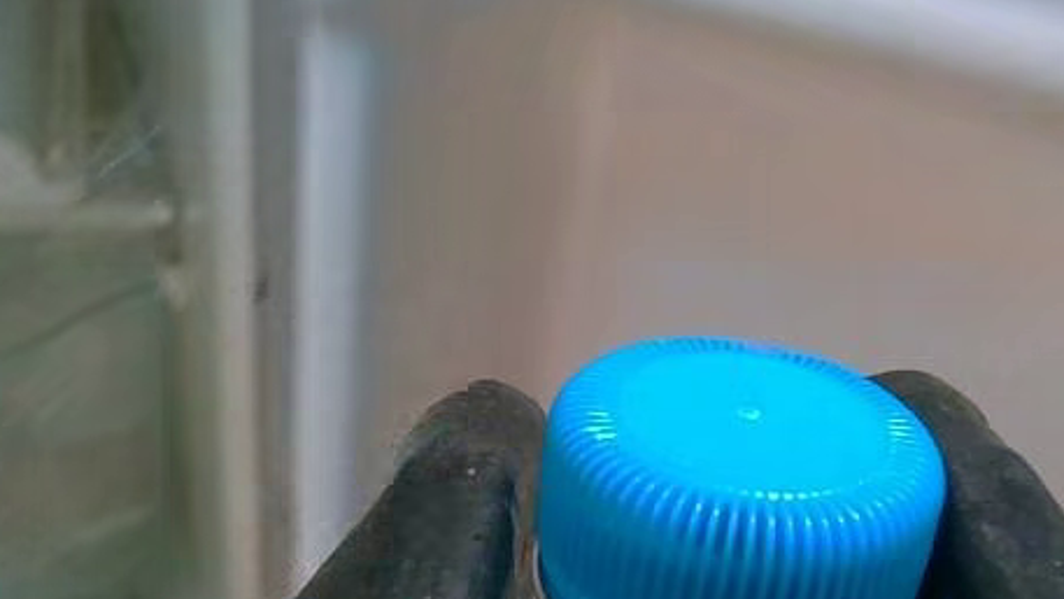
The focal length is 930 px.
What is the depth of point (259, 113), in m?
0.242
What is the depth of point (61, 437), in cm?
37.3
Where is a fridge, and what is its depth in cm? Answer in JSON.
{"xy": [273, 164], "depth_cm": 24.4}
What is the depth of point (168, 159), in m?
0.331
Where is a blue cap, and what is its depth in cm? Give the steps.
Position in the image: (743, 495)
Endpoints: (540, 494), (926, 554)
Size in the image = √((926 - 540)² + (554 - 494)²) = 391 px
Real size ≈ 2.9 cm
Depth = focal length × real size / size in the image = 930 × 2.9 / 391 = 6.9 cm
